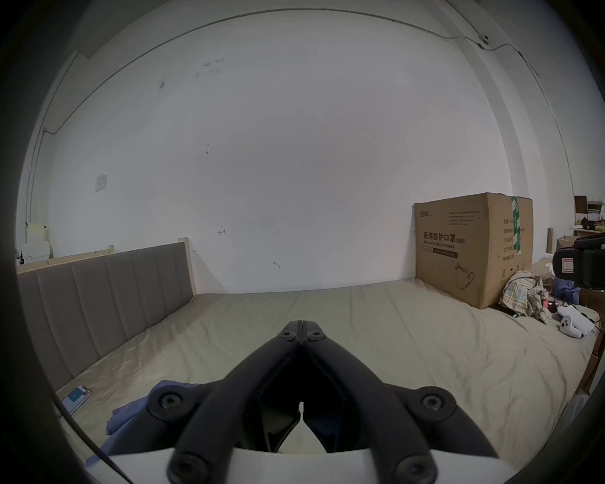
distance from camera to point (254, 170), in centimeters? The depth is 110.1 centimeters.
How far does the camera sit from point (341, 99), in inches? 41.6 inches.
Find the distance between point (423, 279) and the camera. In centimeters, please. Around 105.8 centimeters.
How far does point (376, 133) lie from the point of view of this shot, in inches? 42.4 inches or so.
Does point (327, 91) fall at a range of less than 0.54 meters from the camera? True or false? False.
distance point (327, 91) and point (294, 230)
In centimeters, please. Somewhere around 100.5 centimeters.
